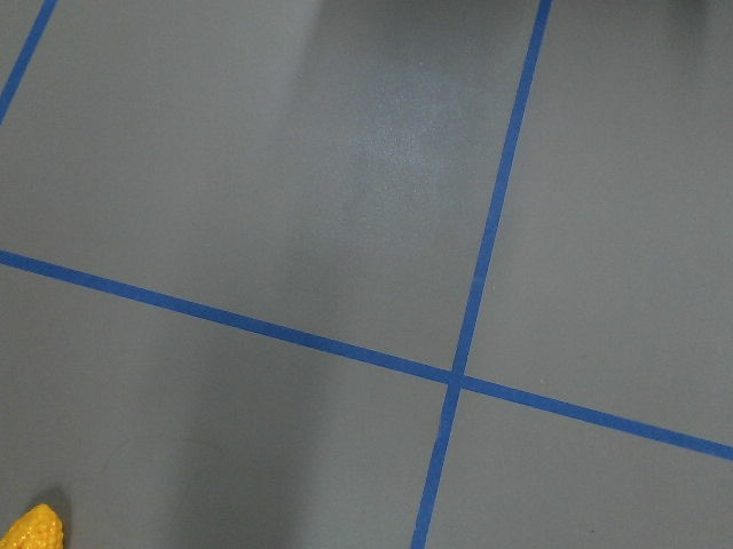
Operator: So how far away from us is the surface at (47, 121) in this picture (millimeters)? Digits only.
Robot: 416
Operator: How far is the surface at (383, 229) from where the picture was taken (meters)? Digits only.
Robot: 0.419
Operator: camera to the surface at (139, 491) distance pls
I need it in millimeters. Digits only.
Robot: 374
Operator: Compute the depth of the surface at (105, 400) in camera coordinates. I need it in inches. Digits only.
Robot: 15.1
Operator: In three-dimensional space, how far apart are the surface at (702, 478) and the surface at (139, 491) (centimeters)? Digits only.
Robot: 41.9
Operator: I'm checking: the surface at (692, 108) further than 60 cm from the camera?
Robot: no
